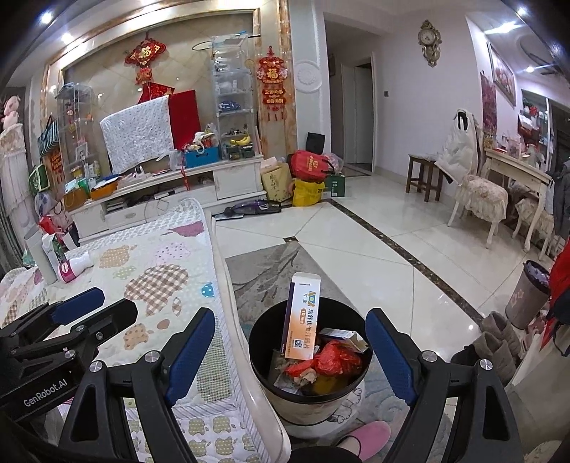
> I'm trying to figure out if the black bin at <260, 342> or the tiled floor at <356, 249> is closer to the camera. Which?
The black bin.
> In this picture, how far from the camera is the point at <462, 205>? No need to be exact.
154 cm.
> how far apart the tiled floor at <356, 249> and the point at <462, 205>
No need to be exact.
130 cm.
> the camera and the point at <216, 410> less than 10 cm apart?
No.
